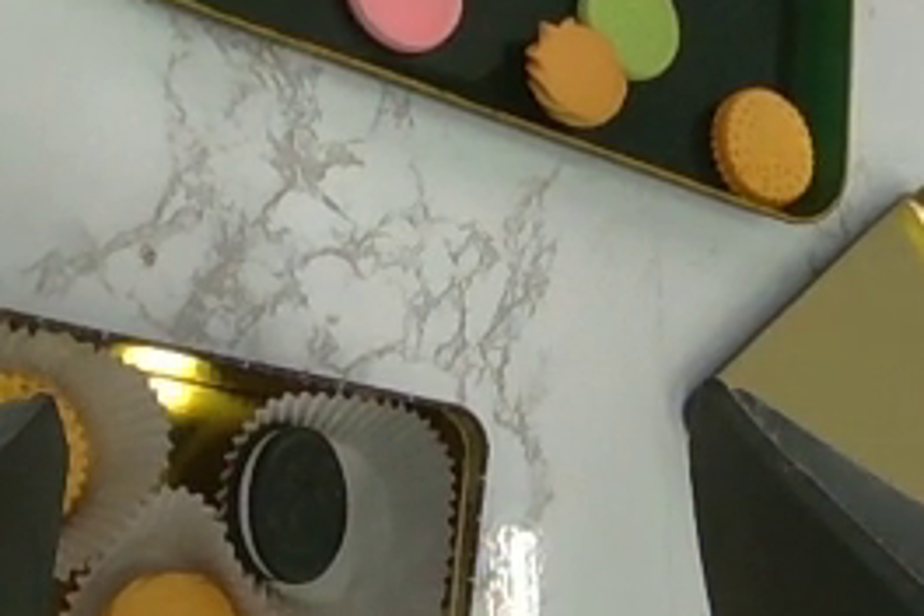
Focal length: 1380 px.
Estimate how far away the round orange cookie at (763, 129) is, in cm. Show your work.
Actual size ≈ 4.5 cm
Opposite edges: (763, 89), (763, 201)
Size in pixels = 201 - 89 = 112 px
Depth = focal length · actual size / size in pixels = 1380 · 4.5 / 112 = 55.4 cm
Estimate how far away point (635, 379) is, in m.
0.505
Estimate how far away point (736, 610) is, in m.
0.130
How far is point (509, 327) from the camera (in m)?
0.483
